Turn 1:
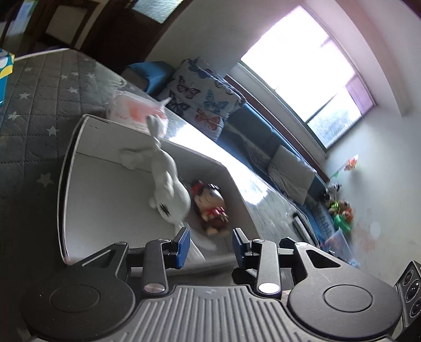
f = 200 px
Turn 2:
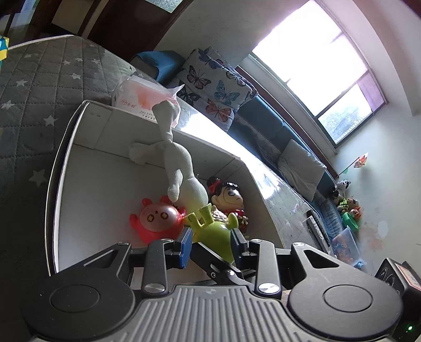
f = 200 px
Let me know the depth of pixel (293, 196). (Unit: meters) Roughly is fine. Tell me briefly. Looks like 0.7 m.
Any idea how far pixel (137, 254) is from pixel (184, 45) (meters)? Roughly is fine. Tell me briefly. It comes to 2.0 m.
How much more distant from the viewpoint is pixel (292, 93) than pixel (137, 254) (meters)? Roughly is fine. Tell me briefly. 2.2 m, approximately.
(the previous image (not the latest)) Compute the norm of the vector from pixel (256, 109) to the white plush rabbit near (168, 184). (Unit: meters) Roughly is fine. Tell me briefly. Around 2.1 m.
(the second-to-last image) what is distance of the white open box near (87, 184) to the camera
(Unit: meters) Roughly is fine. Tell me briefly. Maybe 0.2 m.
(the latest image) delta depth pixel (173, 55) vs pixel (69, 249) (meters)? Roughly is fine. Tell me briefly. It's 1.2 m farther away.
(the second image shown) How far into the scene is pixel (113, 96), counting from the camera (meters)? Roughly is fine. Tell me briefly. Somewhere near 0.3 m.
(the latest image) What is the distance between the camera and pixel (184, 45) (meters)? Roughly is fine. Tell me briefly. 1.5 m or so.
